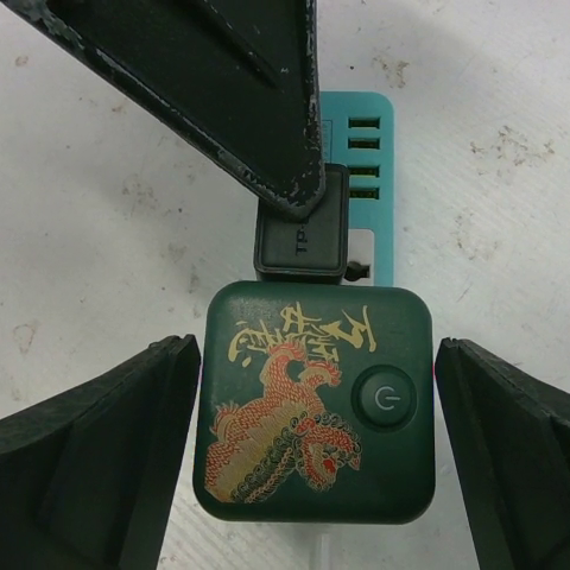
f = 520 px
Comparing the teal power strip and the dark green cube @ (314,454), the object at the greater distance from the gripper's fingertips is the teal power strip.
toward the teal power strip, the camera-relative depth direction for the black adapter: farther
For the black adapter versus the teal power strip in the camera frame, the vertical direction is down.
